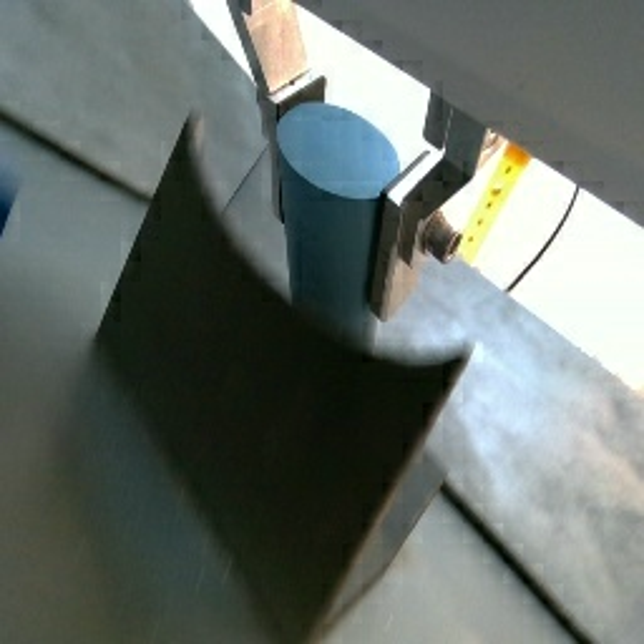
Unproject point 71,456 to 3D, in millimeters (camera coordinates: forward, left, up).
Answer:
(104, 65, -26)

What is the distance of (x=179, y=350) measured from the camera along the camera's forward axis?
0.135 metres

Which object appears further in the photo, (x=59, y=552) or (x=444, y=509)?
(x=444, y=509)

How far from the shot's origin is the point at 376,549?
0.155 metres

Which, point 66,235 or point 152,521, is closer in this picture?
point 152,521

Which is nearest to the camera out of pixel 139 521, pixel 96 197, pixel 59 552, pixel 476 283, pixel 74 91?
pixel 59 552

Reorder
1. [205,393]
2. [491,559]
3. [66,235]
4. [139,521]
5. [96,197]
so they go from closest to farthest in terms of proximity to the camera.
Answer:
[139,521], [205,393], [66,235], [491,559], [96,197]

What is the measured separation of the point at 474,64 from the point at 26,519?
112 millimetres

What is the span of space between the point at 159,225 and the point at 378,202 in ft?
0.279

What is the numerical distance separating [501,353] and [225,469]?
0.324 meters

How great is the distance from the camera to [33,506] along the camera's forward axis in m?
0.087

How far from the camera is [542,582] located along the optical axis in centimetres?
26.4

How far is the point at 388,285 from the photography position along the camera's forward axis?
4.80 inches

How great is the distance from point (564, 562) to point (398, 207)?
0.269m

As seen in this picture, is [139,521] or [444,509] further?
[444,509]

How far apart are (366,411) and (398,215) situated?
40 mm

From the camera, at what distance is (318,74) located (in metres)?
0.136

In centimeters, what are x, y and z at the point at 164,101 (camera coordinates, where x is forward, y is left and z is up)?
(40.2, 15.4, 17.2)

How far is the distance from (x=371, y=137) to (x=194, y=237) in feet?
0.214

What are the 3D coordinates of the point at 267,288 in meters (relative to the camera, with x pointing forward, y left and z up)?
(0.121, 0.014, 0.008)

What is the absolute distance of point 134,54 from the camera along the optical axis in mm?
375

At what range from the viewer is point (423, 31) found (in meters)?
0.071

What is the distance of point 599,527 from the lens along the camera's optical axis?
285mm
